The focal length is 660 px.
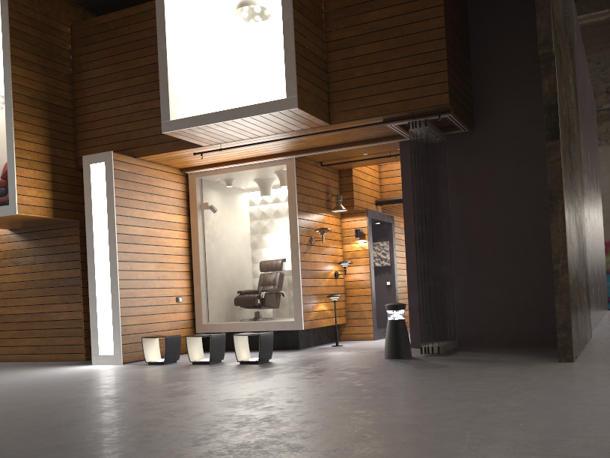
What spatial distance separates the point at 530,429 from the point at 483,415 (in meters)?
0.51

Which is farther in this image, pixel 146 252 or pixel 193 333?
pixel 193 333

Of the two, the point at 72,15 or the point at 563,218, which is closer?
the point at 563,218

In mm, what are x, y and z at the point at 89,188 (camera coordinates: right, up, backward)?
(-3168, 584, -9994)

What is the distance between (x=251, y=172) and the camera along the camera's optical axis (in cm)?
1103

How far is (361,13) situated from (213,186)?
169 inches

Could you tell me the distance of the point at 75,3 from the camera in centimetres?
1119

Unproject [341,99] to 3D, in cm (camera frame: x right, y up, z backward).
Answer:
(48, 168, -878)

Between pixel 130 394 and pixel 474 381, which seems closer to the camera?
pixel 474 381

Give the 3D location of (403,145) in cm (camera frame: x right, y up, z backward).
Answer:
(146, 123, -983)

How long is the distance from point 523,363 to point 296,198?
4.71m

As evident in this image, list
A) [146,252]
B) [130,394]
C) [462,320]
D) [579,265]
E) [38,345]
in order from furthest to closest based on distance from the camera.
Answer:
1. [38,345]
2. [146,252]
3. [462,320]
4. [579,265]
5. [130,394]

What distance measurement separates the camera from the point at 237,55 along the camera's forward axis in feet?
34.4

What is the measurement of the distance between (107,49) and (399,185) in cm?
573

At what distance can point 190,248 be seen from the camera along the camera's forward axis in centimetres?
1127

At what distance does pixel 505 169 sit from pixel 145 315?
18.7 ft

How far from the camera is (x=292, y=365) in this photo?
8.05 metres

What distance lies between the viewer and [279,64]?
10.1 meters

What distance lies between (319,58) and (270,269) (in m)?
4.43

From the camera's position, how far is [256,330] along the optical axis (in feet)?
34.7

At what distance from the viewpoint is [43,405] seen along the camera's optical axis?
19.0 ft

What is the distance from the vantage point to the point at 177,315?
1078 centimetres

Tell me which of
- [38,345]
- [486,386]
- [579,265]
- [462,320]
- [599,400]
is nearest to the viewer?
[599,400]
